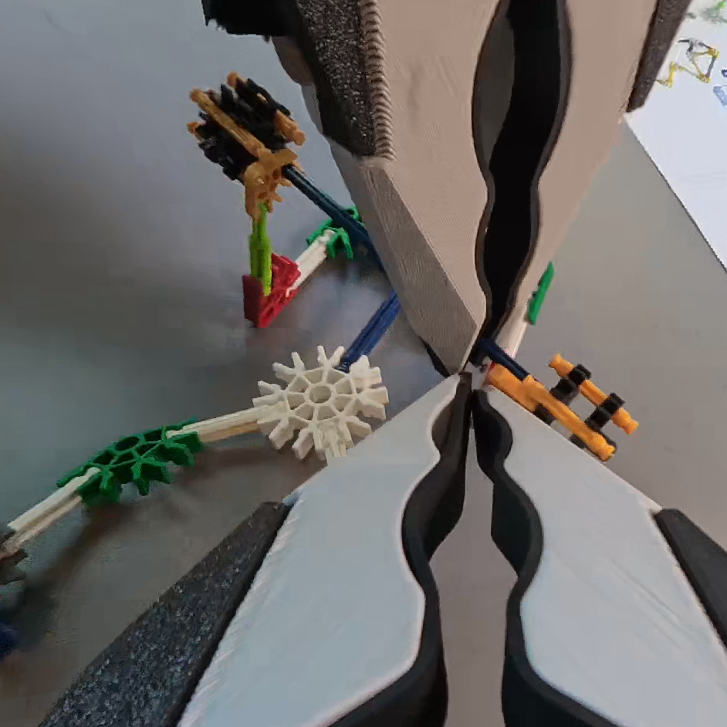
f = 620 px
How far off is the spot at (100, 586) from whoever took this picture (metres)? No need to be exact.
About 0.17 metres from the camera.
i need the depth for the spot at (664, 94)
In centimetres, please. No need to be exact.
Around 33 centimetres.
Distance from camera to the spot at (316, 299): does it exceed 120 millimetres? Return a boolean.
true
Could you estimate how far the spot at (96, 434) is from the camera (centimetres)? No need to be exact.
The camera is 19 centimetres from the spot at (96, 434).
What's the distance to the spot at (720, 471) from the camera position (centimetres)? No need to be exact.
It's roughly 21 centimetres from the lens.
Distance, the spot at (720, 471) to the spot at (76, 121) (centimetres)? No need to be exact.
Roughly 26 centimetres.
